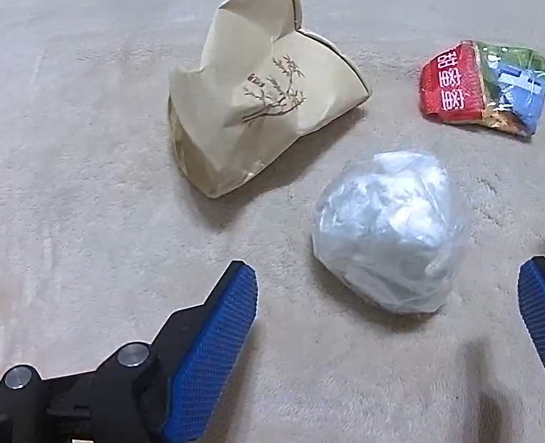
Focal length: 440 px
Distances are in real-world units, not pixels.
[request] Tell me the distance between pixel (x=148, y=325) and pixel (x=478, y=102).
[reply] Roughly 17.1 centimetres in a straight line.
[request] Please identify which of pixel (x=43, y=0) and pixel (x=426, y=200) is nearest the camera.
[reply] Pixel (x=426, y=200) is nearer the lens.
[request] Is it the case that pixel (x=508, y=377) lies farther from the camera than pixel (x=478, y=102)? (Y/N)
[reply] N
[request] How far apart, point to point, are pixel (x=508, y=377) and pixel (x=294, y=215)?
[reply] Straight line: 10.0 centimetres.
